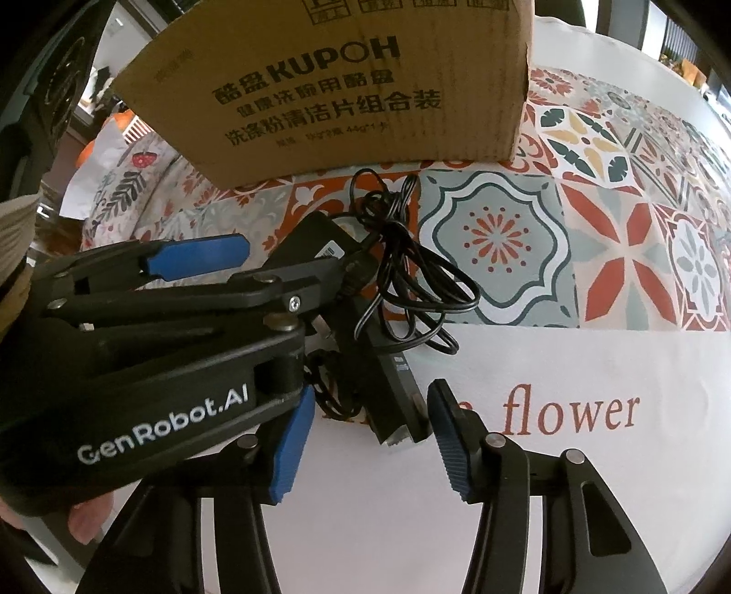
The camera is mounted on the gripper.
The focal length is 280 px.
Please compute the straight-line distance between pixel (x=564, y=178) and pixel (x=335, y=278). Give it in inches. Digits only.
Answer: 6.5
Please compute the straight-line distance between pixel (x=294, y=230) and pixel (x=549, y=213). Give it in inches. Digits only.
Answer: 5.8
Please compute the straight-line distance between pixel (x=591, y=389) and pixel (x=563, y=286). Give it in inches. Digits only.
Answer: 2.3
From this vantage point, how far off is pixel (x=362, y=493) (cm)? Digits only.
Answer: 12.8
